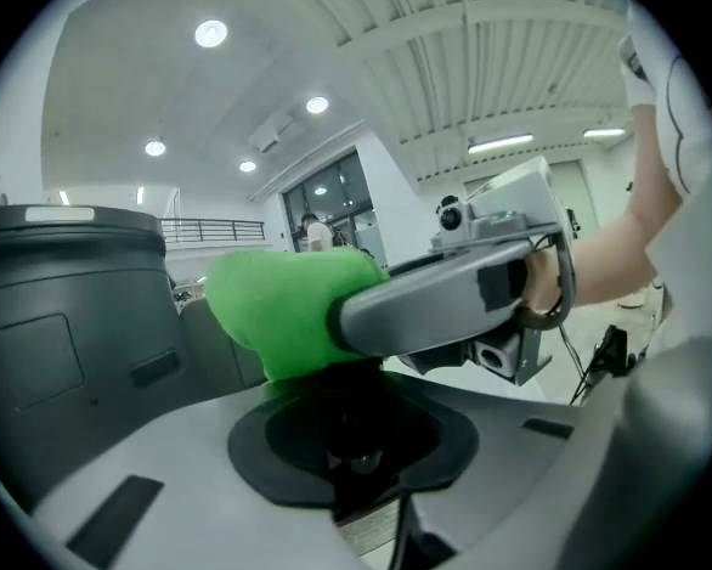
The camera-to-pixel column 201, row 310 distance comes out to 0.5 m.
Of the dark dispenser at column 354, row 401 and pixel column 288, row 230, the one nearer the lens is the dark dispenser at column 354, row 401.
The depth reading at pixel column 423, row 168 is 3.4 m.
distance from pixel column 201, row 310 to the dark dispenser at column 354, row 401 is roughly 0.7 m
